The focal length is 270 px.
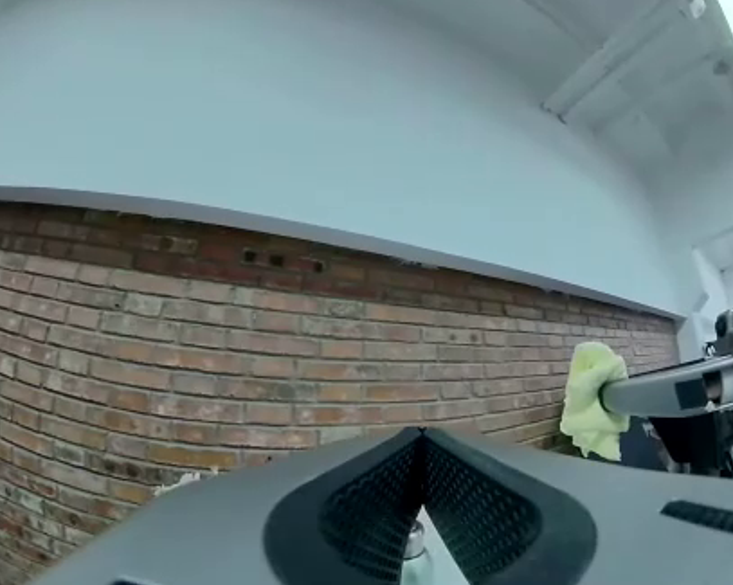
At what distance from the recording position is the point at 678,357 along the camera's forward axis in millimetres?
1468

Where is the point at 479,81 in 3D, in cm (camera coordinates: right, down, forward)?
(59.0, -123.3, 124.0)

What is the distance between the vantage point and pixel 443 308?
2.949ft

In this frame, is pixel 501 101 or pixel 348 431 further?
pixel 501 101

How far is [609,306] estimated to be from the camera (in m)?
1.236

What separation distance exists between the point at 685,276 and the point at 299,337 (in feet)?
11.154

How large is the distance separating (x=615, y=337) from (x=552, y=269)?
0.841 m

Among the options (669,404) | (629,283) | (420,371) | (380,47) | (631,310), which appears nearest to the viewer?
(669,404)

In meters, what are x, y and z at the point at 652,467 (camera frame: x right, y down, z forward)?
(1.145, 0.762, 0.614)

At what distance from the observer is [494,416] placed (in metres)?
0.828

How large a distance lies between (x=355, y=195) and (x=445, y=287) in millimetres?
437

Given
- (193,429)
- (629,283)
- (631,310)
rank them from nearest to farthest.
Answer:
(193,429) < (629,283) < (631,310)

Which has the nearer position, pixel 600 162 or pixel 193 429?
pixel 193 429

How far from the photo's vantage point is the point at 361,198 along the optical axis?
0.770 metres

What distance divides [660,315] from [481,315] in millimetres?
2143

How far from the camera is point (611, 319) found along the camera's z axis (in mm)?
1211

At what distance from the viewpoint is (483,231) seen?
87.5 centimetres

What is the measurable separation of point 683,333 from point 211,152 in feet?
11.836

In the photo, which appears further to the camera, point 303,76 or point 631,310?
point 631,310

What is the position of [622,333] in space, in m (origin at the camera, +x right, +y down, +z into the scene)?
(1.575, 0.268, 1.216)

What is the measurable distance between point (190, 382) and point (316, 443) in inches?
14.05

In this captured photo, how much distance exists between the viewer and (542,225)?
100.2cm

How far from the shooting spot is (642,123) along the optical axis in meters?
1.512
